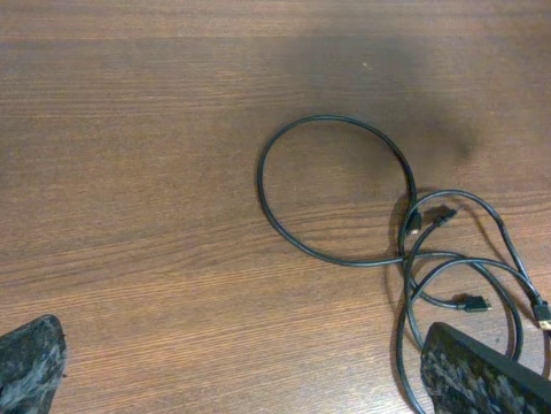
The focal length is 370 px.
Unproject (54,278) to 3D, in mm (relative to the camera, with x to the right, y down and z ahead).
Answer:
(-191, 62, 308)

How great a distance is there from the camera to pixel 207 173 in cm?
38.1

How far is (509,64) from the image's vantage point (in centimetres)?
56.2

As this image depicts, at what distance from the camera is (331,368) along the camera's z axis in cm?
33.8

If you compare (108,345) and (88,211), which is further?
(88,211)

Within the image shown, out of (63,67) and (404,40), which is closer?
(63,67)

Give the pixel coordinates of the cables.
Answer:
(411, 219)

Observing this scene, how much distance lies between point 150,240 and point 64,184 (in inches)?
3.90

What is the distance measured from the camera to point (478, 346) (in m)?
0.081

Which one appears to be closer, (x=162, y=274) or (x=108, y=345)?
(x=108, y=345)

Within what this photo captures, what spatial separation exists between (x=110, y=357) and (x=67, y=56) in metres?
0.317

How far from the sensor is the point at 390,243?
0.402 m

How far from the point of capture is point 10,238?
1.021ft

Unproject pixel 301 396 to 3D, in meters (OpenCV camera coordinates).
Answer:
(0.022, 0.163, 0.323)

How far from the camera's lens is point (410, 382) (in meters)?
0.351

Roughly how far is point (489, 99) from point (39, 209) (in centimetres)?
56.4

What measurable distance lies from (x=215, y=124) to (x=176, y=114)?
0.043 m

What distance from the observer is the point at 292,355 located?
33.4cm
